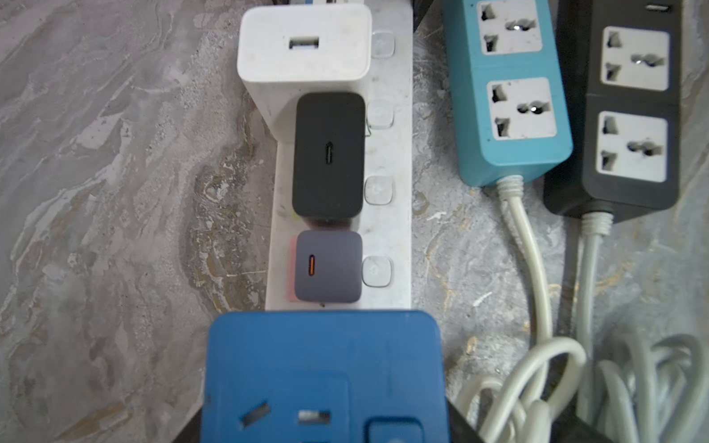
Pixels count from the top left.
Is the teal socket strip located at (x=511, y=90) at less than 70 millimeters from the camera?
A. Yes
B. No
B. No

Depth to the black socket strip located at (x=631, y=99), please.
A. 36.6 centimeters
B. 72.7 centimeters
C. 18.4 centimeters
C. 18.4 centimeters

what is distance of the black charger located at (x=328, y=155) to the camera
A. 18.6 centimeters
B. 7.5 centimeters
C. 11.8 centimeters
C. 11.8 centimeters

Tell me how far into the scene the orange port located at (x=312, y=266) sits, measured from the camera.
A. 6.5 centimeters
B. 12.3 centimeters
B. 12.3 centimeters

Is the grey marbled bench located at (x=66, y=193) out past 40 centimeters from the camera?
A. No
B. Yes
A. No

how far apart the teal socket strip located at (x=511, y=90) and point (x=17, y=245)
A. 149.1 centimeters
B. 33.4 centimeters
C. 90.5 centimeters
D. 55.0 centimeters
B. 33.4 centimeters

